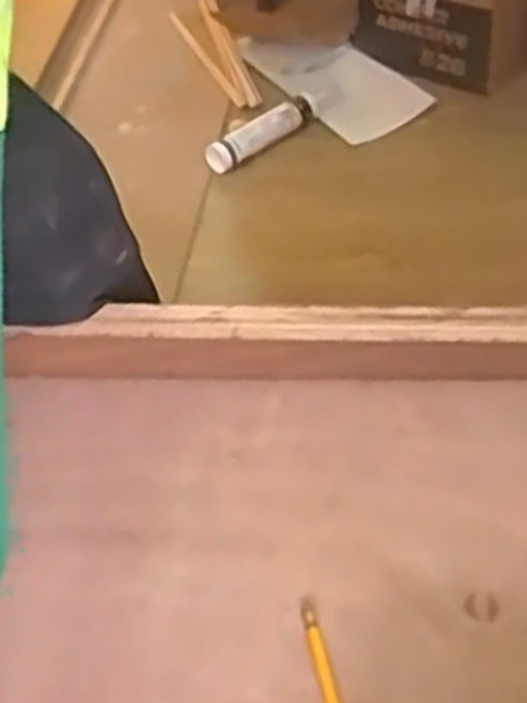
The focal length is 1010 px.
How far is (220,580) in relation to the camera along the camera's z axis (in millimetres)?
631

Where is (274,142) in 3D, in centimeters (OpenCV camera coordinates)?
(1.8, -33.7, 161.2)

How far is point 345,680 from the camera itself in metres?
0.582

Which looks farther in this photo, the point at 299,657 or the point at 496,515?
the point at 496,515

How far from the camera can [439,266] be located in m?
1.397

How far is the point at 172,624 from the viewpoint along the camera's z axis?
0.615 metres

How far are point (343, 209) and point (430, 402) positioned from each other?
81.3 cm

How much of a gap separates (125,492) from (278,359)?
14.4cm

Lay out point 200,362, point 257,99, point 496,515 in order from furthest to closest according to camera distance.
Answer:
1. point 257,99
2. point 200,362
3. point 496,515

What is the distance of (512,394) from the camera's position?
0.718 metres

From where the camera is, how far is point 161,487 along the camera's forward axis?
2.259 ft

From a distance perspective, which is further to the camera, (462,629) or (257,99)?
(257,99)

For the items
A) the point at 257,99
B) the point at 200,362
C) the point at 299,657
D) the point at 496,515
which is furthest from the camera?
the point at 257,99

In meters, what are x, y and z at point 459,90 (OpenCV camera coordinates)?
(0.325, -0.431, 1.641)

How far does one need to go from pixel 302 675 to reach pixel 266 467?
0.144 metres

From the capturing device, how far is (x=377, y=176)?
1546 millimetres

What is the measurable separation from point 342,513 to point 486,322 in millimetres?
171

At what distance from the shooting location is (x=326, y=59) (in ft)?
5.826

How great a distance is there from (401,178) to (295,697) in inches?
42.51

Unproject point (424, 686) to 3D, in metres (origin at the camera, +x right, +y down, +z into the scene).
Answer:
(0.084, 0.173, 0.575)

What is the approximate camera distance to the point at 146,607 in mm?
627

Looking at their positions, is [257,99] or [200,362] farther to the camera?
[257,99]

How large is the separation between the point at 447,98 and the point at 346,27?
25.2cm
